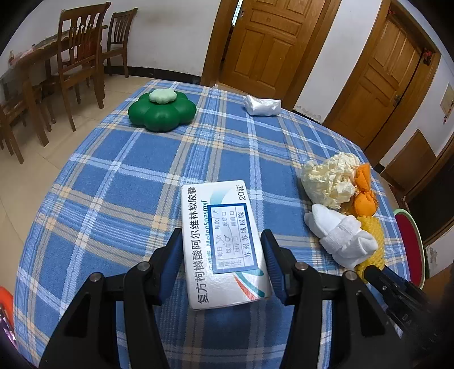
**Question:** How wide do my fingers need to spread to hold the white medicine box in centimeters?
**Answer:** 4.8 cm.

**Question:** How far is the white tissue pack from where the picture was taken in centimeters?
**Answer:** 28.1 cm.

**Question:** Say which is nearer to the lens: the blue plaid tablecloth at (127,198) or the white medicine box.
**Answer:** The white medicine box.

